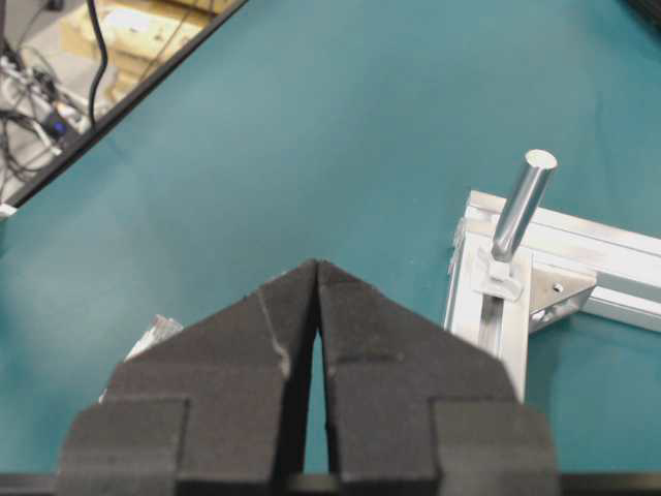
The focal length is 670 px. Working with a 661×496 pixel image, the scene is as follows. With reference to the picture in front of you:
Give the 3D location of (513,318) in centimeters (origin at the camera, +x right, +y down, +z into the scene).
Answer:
(7.3, 2.4, 26.0)

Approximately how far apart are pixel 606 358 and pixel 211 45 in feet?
0.90

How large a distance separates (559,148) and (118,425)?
34.4cm

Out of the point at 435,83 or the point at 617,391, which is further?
the point at 435,83

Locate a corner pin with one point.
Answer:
(522, 206)

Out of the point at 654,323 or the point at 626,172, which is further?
the point at 626,172

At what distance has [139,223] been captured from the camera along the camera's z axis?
29.5 cm

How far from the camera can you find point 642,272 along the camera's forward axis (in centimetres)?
28.9

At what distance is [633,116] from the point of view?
0.40 metres

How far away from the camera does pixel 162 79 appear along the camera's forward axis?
0.38 meters

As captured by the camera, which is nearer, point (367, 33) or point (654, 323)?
point (654, 323)

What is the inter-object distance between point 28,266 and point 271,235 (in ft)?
0.33

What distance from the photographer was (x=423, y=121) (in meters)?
0.37

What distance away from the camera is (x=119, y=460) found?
67 millimetres

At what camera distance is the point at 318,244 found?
0.30 meters

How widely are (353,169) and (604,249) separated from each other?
124 mm

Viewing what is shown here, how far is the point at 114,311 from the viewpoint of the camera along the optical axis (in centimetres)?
26.4

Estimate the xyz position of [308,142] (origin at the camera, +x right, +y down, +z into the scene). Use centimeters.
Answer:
(-0.9, -6.0, 34.8)
